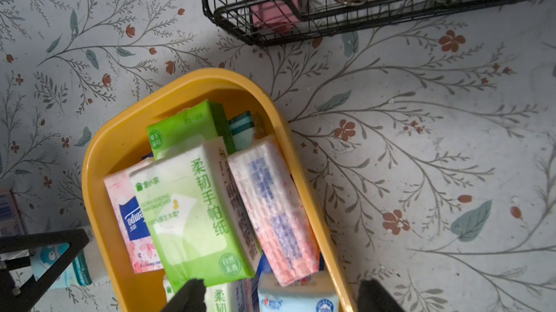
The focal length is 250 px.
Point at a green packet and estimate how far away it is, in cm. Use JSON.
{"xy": [186, 191], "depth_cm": 14.7}
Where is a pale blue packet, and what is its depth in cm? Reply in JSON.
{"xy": [299, 308], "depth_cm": 15.9}
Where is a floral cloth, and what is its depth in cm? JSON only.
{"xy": [474, 135], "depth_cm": 18.0}
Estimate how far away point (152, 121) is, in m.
0.188
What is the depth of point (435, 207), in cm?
19.1
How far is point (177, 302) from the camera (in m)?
0.080
